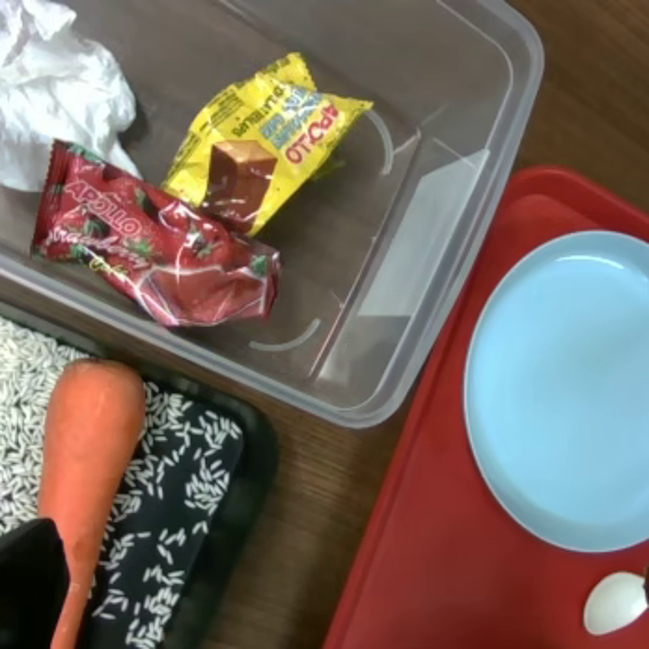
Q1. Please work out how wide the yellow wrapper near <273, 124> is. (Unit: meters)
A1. Close to 0.05 meters.

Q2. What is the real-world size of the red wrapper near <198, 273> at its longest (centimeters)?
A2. I'd say 11 centimeters.

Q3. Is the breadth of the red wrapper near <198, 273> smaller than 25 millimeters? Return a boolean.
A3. false

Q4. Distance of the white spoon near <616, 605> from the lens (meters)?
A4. It's 0.36 meters away.

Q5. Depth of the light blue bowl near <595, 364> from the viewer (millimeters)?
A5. I'd say 371 millimeters.

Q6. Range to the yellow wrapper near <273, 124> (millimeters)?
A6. Depth: 277 millimeters.

